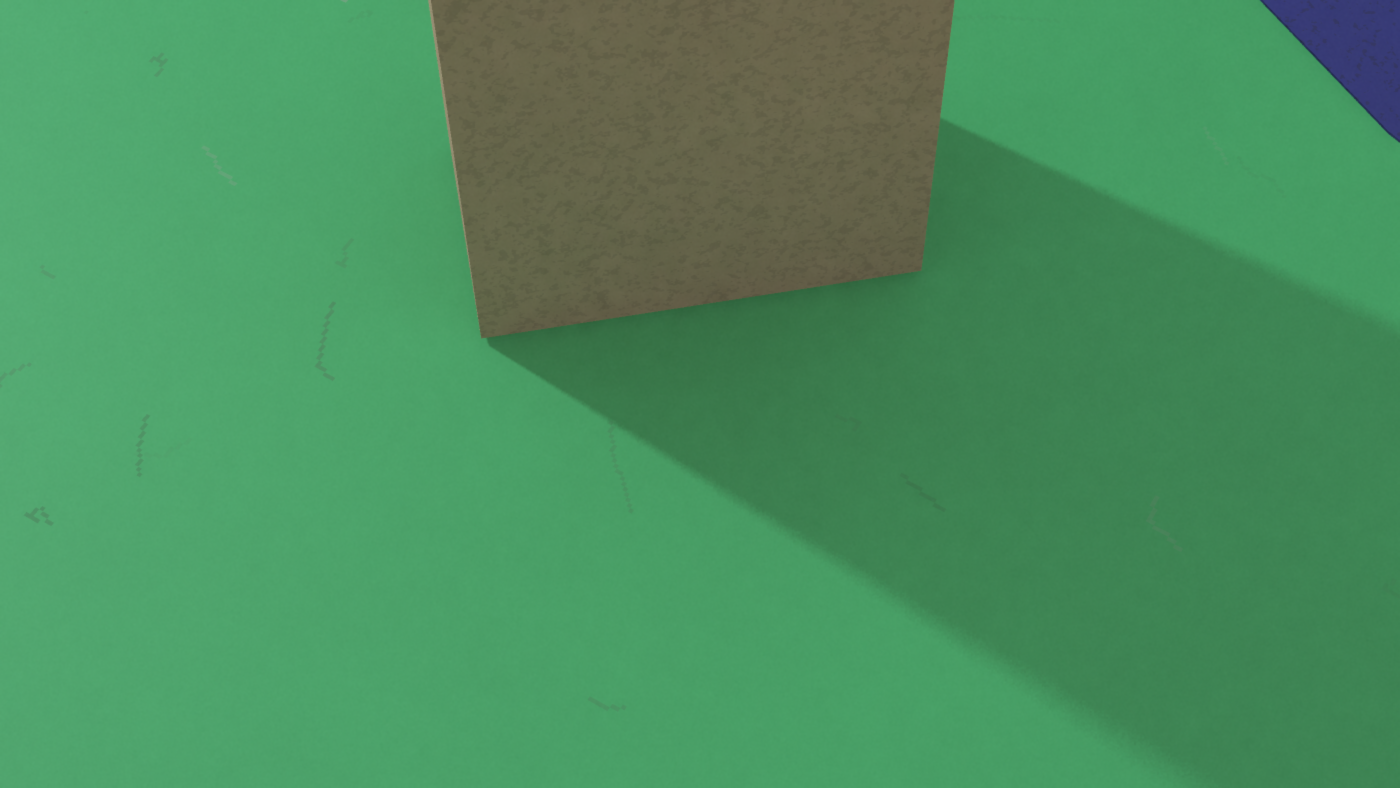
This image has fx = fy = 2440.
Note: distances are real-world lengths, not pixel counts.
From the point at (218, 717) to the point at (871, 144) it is 132 mm.
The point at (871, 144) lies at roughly 376 mm from the camera.
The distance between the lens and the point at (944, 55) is 361 mm.
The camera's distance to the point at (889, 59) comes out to 359 mm.
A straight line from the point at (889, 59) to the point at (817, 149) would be 22 mm long.
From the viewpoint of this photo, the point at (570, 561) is 380 mm away.
